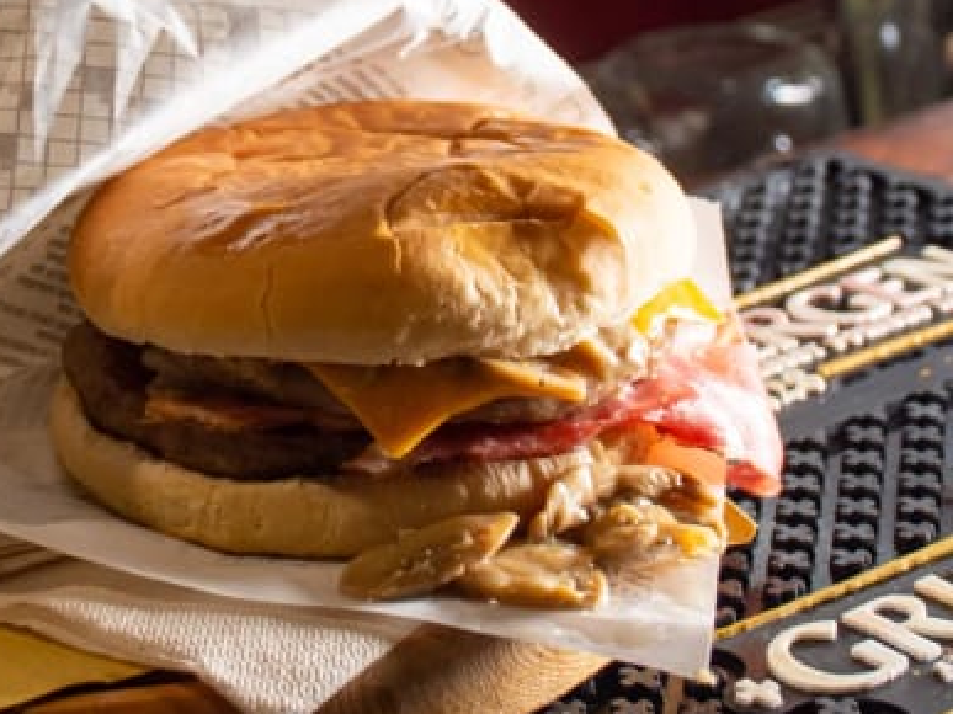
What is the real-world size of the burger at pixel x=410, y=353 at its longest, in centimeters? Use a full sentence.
Measured along its longest side, the burger at pixel x=410, y=353 is about 12.1 centimeters.
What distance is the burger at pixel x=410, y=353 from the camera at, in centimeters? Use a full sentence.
The z-distance from the camera to the burger at pixel x=410, y=353 is 53.8 centimeters.
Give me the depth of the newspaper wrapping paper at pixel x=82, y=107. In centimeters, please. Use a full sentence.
Along the camera's viewing axis, the newspaper wrapping paper at pixel x=82, y=107 is 58.7 centimeters out.
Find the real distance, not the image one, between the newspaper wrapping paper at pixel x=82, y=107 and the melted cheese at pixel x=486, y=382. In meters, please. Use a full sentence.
In the real scene, the newspaper wrapping paper at pixel x=82, y=107 and the melted cheese at pixel x=486, y=382 are separated by 0.095 meters, point to point.
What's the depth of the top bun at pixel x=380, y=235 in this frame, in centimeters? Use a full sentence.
The top bun at pixel x=380, y=235 is at a depth of 54.2 centimeters.
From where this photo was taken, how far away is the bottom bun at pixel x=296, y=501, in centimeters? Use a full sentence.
The bottom bun at pixel x=296, y=501 appears at a camera distance of 55.3 centimeters.
